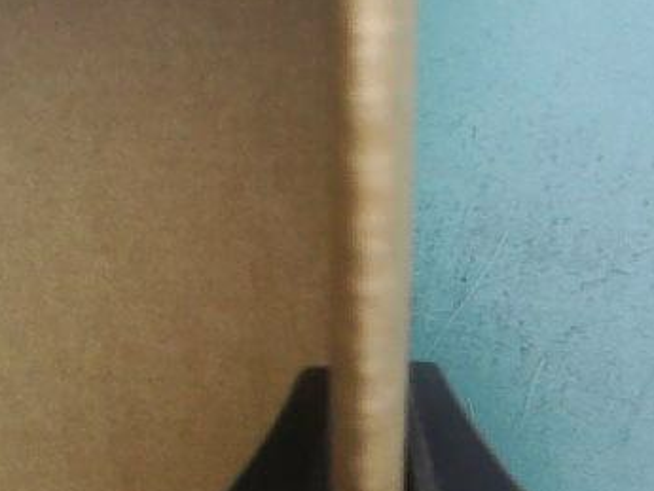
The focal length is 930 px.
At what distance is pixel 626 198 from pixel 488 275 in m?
0.07

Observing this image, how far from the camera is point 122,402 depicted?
19.6cm

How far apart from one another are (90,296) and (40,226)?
0.02 metres

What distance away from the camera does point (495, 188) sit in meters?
0.43

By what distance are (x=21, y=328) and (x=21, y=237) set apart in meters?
0.02

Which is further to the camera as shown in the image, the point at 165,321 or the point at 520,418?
the point at 520,418

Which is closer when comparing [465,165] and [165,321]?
[165,321]

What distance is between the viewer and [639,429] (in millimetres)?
388

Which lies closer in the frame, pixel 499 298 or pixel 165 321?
pixel 165 321

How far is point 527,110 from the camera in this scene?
432mm

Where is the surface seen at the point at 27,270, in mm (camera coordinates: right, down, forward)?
(-61, 5, 194)

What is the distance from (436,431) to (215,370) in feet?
0.33

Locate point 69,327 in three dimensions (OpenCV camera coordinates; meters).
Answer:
(-0.053, 0.016, 0.195)

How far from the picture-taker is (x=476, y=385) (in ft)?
1.33

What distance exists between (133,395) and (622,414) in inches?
10.08

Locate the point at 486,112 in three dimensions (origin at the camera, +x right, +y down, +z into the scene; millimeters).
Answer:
(75, -63, 436)

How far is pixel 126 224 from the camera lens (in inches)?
7.50

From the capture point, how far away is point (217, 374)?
193mm

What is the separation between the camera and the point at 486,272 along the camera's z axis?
1.368 feet

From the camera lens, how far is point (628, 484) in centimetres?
38.3

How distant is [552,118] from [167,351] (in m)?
0.28
